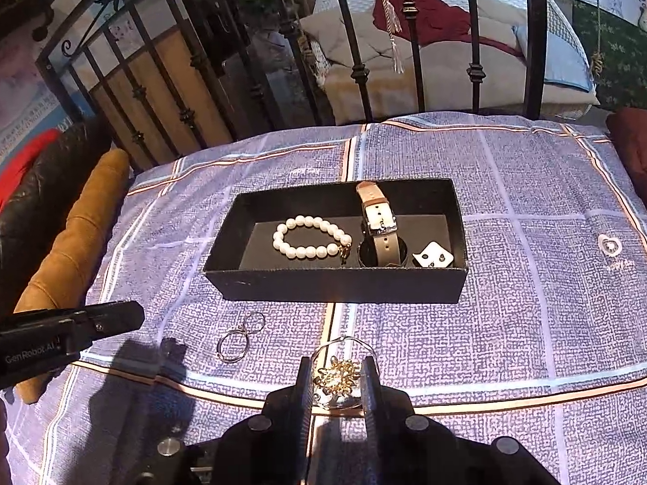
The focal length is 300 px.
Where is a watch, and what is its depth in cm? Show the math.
Location: (380, 220)
Endpoints: (366, 227), (395, 220)
Size in the image = sqrt((395 - 366)^2 + (227 - 220)^2) = 30 px
Physical size ≈ 2.0 cm
Distance = focal length * physical size / size in the image = 300 * 2.0 / 30 = 20.0 cm
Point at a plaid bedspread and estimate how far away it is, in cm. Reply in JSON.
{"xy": [562, 347], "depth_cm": 16.6}
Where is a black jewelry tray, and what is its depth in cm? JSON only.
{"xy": [334, 282], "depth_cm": 21.1}
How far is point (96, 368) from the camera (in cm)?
24.1
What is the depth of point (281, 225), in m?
0.282
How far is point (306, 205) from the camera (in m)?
0.274
